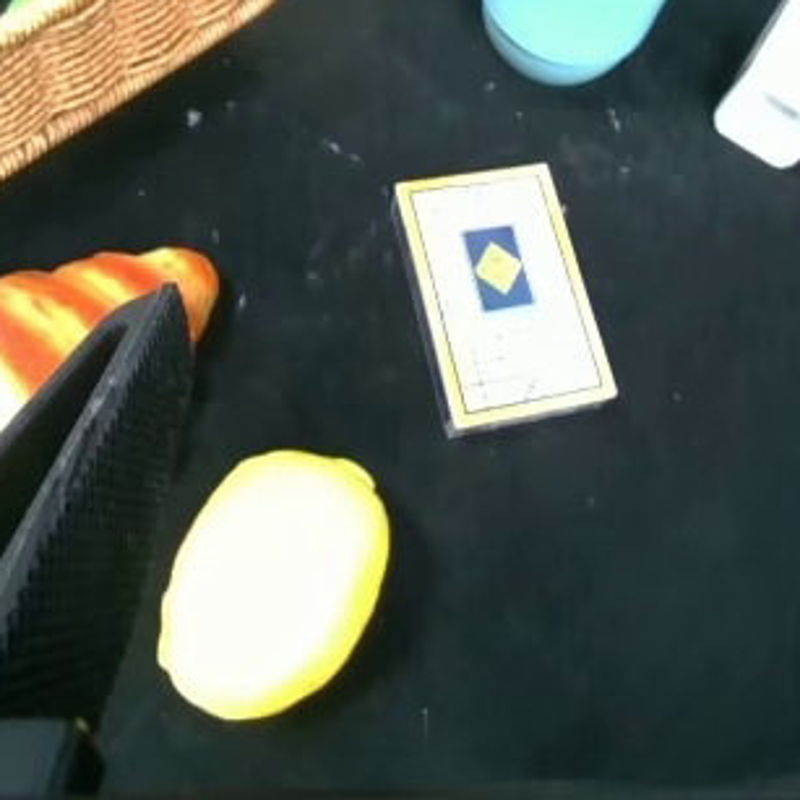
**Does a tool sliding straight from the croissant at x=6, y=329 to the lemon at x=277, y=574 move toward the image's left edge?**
no

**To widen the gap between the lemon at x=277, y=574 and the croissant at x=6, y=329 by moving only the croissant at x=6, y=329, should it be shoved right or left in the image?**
left

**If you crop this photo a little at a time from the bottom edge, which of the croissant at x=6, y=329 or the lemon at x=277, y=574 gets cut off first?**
the lemon

